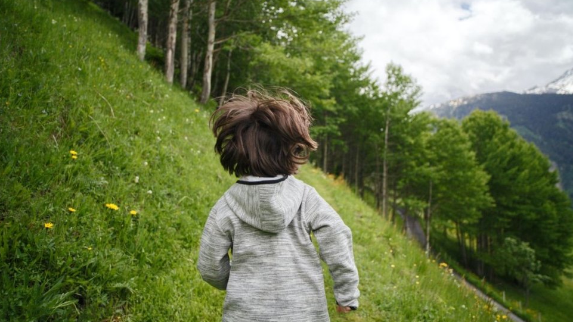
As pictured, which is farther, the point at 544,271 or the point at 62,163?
the point at 544,271

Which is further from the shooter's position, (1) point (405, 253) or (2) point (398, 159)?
(2) point (398, 159)

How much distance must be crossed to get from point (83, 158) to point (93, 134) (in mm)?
593

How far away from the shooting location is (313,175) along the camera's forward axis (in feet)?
39.8

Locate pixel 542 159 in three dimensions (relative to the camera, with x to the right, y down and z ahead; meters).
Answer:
(29.09, -0.20, 32.09)

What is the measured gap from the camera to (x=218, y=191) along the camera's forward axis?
5287 millimetres

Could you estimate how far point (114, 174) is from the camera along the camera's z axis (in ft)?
12.2

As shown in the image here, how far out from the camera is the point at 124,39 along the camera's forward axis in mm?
10554

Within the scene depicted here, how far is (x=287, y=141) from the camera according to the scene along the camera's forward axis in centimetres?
166

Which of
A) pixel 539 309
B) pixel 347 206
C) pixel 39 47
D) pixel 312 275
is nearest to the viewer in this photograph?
pixel 312 275

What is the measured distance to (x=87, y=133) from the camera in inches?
156

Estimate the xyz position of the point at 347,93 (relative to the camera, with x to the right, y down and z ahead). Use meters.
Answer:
(4.92, -5.39, 22.79)

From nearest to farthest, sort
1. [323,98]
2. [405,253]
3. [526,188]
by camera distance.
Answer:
[405,253], [323,98], [526,188]

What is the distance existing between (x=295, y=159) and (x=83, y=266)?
2.22 metres

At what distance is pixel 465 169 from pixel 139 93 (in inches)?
968

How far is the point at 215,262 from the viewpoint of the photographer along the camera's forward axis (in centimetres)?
172

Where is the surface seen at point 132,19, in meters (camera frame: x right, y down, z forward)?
(-14.74, -13.54, 27.48)

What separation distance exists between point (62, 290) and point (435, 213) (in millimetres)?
29781

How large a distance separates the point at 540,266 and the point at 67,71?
1388 inches

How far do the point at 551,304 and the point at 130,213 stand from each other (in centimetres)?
3577

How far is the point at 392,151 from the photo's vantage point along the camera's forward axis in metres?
24.9

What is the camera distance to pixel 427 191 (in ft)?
84.0

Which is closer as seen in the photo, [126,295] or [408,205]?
[126,295]
